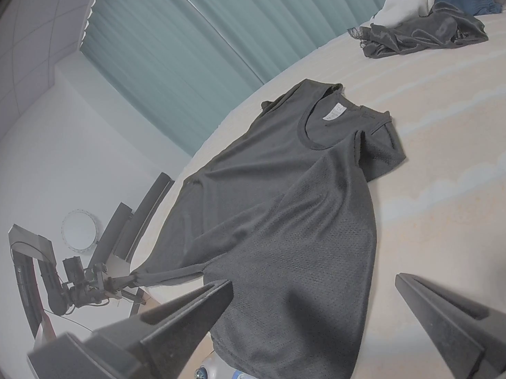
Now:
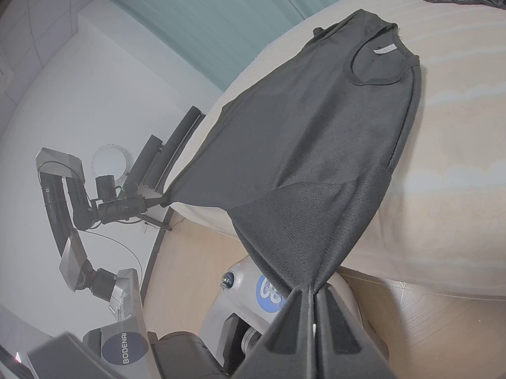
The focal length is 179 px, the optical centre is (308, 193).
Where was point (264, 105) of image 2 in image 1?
[211, 197]
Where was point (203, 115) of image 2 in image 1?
[172, 181]
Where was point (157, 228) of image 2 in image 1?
[130, 301]
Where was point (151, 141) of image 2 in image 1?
[120, 209]
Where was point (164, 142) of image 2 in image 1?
[134, 210]
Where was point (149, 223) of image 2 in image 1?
[122, 297]
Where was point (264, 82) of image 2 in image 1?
[216, 163]
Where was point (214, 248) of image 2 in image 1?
hidden
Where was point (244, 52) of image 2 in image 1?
[210, 118]
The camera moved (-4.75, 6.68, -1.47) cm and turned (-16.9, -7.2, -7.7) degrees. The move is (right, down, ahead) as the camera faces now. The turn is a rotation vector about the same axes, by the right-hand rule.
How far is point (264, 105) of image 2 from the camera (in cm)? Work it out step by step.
Same point in image 1: (211, 197)
Lens distortion: too large to triangulate
Depth ≈ 32.6 cm
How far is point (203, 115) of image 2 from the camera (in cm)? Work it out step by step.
Same point in image 1: (172, 181)
Lens distortion: too large to triangulate
Depth ≈ 208.3 cm
